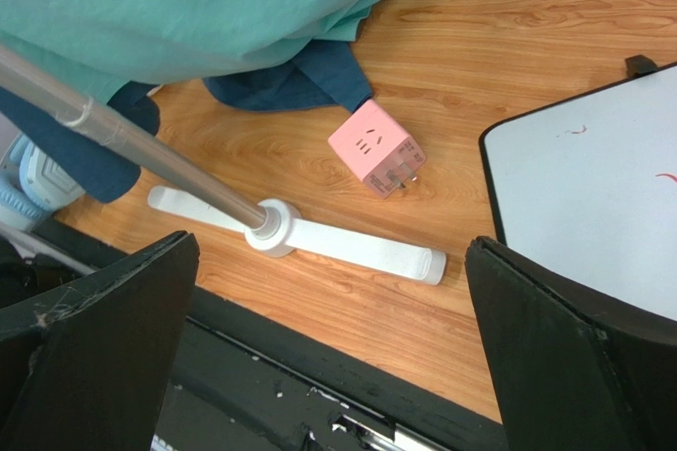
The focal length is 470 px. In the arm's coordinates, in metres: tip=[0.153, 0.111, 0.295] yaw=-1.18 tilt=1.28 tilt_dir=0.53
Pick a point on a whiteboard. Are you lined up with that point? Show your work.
Whiteboard: at (645, 174)
Spot straight below the gripper: (475, 319)
Gap right in the image ≈ 0.125 m
Gap up in the image ≈ 0.071 m
Image right, in the arm's axes = (cos(yaw), sin(yaw)) = (cos(-1.18), sin(-1.18)) = (0.381, -0.925)
Image up, in the arm's axes = (-sin(yaw), cos(yaw)) = (0.925, 0.381)
Move = gap right × image right + gap up × image up = 0.125 × (0.381, -0.925) + 0.071 × (0.925, 0.381) = (0.113, -0.089) m
Goal = tip + move = (0.153, 0.111) + (0.113, -0.089) = (0.266, 0.022) m
Distance to move = √(0.113² + (-0.089)²) = 0.144 m
Lined up (within 0.02 m)? 0.144 ≥ 0.02, so no
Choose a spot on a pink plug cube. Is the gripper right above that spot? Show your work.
Pink plug cube: at (372, 143)
Spot straight below the gripper: (475, 319)
Gap right in the image ≈ -0.063 m
Gap up in the image ≈ 0.151 m
Image right, in the arm's axes = (cos(yaw), sin(yaw)) = (cos(-1.18), sin(-1.18)) = (0.381, -0.925)
Image up, in the arm's axes = (-sin(yaw), cos(yaw)) = (0.925, 0.381)
Move = gap right × image right + gap up × image up = -0.063 × (0.381, -0.925) + 0.151 × (0.925, 0.381) = (0.116, 0.116) m
Goal = tip + move = (0.153, 0.111) + (0.116, 0.116) = (0.269, 0.227) m
Distance to move = √(0.116² + 0.116²) = 0.164 m
Lined up (within 0.02 m)? 0.164 ≥ 0.02, so no
